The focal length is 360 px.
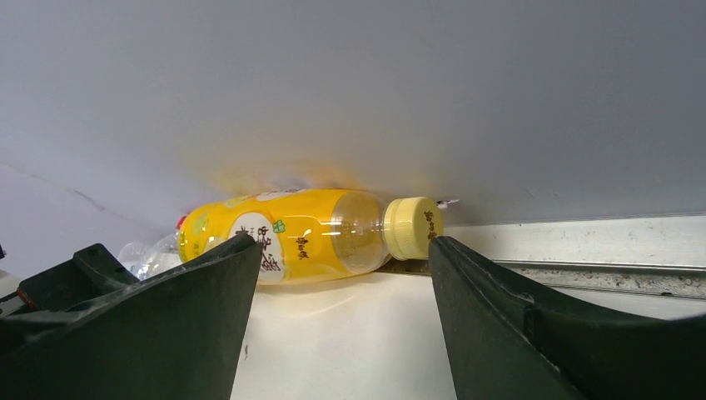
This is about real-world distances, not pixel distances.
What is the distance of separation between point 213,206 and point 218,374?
7.12 inches

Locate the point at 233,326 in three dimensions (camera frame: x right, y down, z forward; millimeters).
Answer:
(-38, 42, 117)

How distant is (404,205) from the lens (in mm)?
174

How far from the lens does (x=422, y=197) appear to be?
0.620 feet

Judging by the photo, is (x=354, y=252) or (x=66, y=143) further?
(x=66, y=143)

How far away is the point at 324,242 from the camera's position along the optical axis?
0.191 m

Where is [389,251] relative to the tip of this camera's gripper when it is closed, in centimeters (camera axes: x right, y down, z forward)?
(2.3, 0.9, 3.7)

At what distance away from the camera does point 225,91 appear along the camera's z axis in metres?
0.174

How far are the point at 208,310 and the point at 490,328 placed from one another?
74mm

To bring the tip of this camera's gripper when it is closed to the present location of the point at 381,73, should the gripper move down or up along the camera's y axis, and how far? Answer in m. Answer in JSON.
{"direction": "up", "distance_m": 0.062}

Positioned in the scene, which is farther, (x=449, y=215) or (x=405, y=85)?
(x=449, y=215)

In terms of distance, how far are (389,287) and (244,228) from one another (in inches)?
3.76

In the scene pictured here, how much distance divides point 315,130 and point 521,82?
0.314 ft

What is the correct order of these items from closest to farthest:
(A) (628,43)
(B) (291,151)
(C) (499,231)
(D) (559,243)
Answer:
(A) (628,43), (D) (559,243), (C) (499,231), (B) (291,151)

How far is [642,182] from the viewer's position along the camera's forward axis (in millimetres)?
122

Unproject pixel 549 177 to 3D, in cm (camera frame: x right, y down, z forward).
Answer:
(7.7, -0.8, 13.8)

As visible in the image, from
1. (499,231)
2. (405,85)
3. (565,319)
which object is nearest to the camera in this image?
(565,319)

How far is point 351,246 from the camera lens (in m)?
0.187

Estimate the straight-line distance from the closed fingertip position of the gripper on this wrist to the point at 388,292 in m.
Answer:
0.058

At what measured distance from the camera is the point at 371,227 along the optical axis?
18.6 centimetres

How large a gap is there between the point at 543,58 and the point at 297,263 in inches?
6.04

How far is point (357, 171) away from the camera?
19.3 centimetres

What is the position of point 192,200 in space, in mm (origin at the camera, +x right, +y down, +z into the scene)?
(-172, 2, 391)

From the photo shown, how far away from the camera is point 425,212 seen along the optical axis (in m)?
0.173

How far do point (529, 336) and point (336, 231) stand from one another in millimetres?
126

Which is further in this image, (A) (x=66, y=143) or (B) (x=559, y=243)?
(A) (x=66, y=143)

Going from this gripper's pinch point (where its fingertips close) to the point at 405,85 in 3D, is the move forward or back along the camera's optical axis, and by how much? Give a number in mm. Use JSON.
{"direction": "back", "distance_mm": 23}
